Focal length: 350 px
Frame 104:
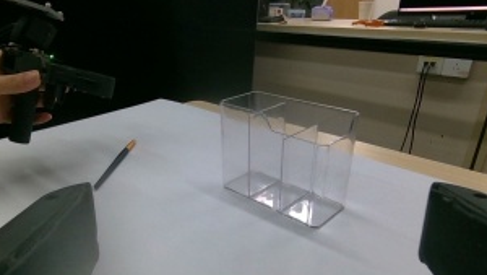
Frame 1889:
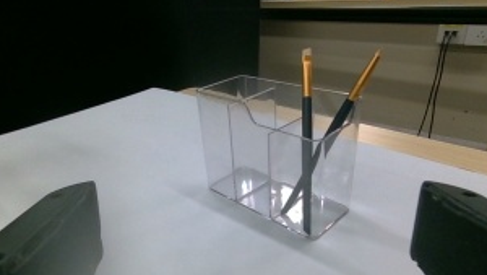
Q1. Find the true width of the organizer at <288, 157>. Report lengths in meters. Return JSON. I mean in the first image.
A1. {"answer_m": 0.136}

